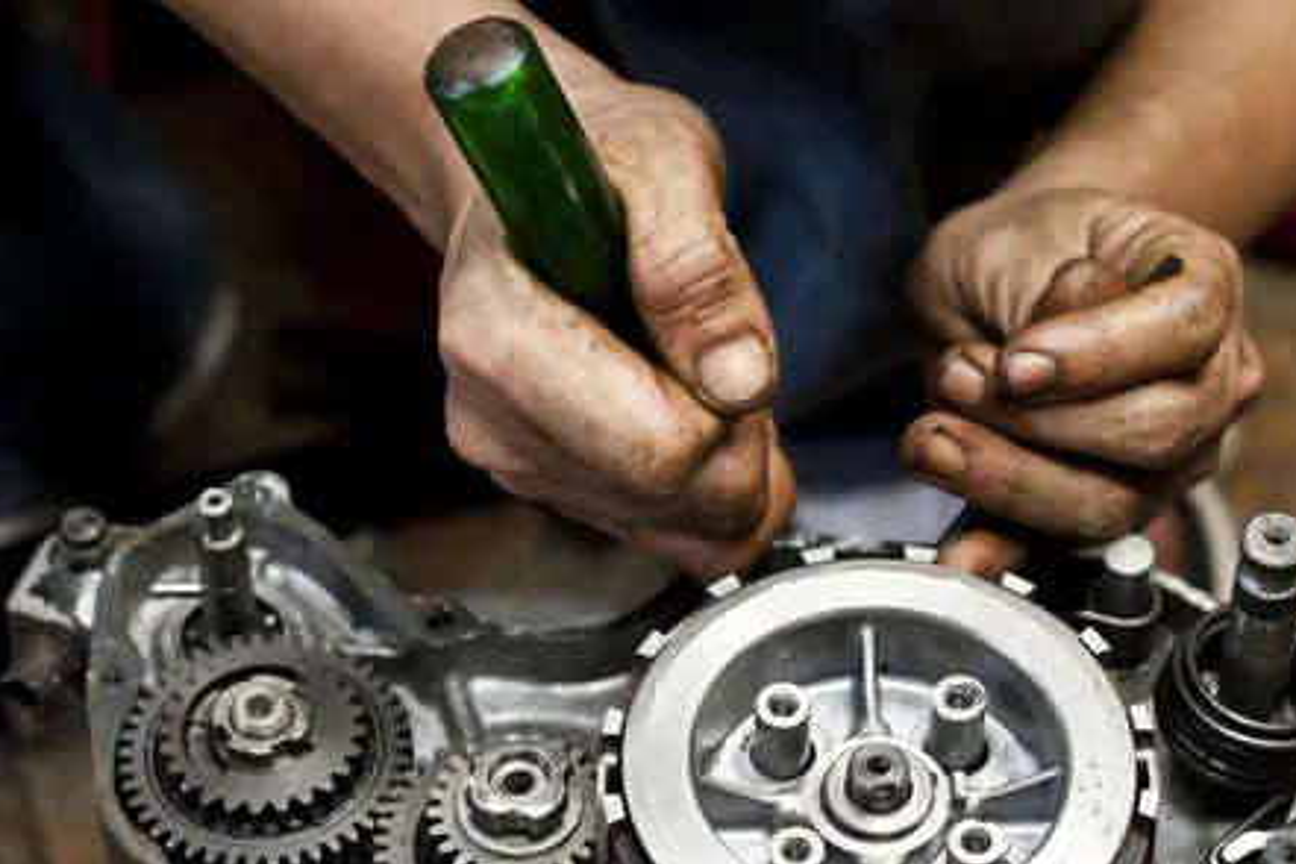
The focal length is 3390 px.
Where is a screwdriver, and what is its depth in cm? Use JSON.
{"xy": [536, 166], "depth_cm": 69.3}
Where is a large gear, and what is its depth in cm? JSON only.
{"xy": [263, 765], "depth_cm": 75.4}
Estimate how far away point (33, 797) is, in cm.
111.0
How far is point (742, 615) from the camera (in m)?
0.731
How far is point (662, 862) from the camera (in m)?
0.689
